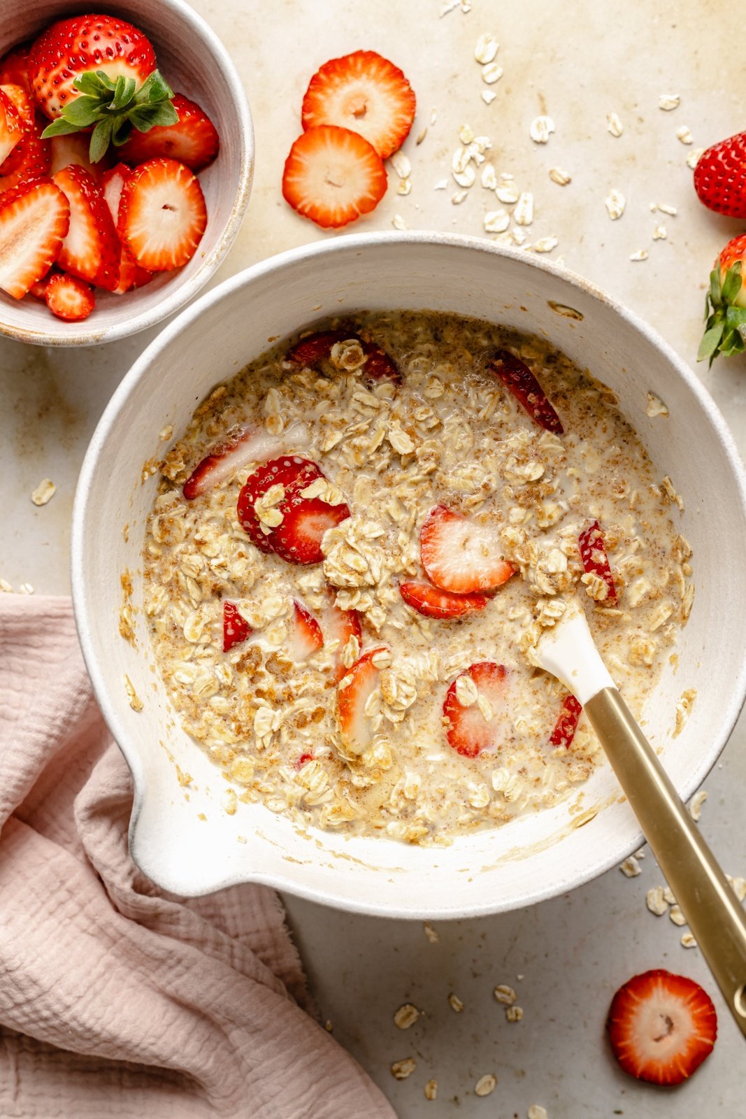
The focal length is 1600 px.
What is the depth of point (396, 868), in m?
0.383
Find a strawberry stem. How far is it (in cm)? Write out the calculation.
Pixel: (114, 110)
Edge pixels: (41, 133), (173, 96)
Size in pixels = √((173 − 41)² + (133 − 96)²) = 137 px
Actual size ≈ 3.3 cm
Distance from the camera = focal length × actual size / size in pixels = 1600 × 3.3 / 137 = 38.5 cm
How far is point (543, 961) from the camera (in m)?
0.416
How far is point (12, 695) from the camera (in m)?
0.408
